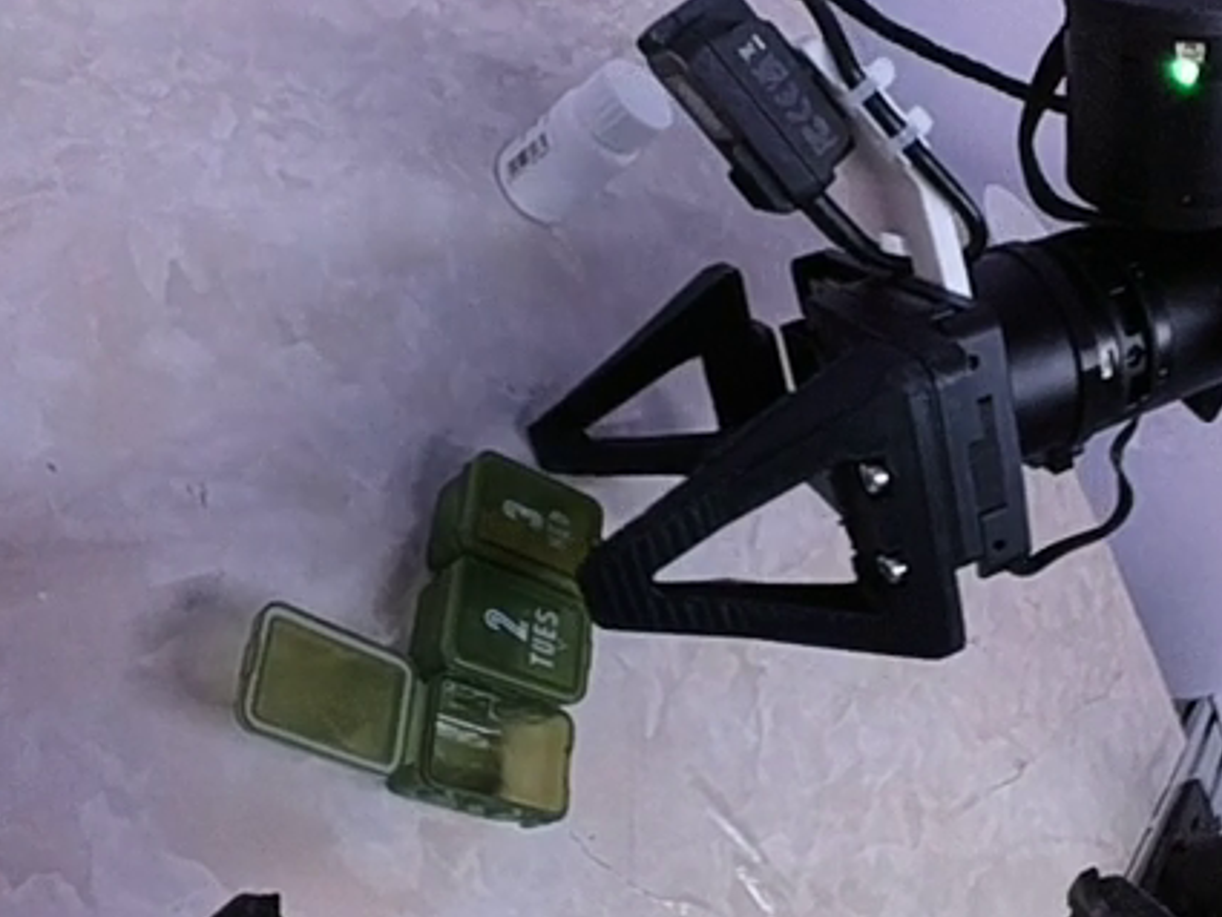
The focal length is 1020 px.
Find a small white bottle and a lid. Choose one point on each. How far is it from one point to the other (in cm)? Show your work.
Small white bottle: pixel (559, 165), depth ≈ 32.5 cm
Lid: pixel (323, 691), depth ≈ 19.9 cm
Offset across the image ≈ 14.8 cm
Depth offset = 32.5 - 19.9 = 12.6 cm
Straight-line distance = sqrt(offset across the image^2 + depth offset^2) = sqrt(14.8^2 + 12.6^2) = 19.4 cm
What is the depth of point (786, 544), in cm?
36.9
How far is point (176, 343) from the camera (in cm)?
22.9
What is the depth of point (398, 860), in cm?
21.5
